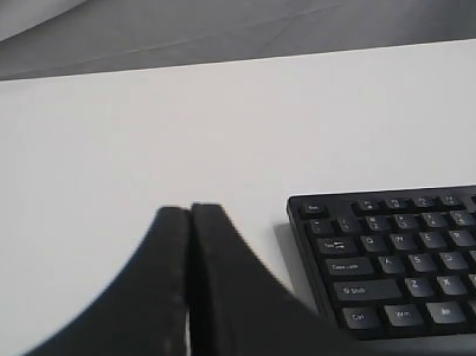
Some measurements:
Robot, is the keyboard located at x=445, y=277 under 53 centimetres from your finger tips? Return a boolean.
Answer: True
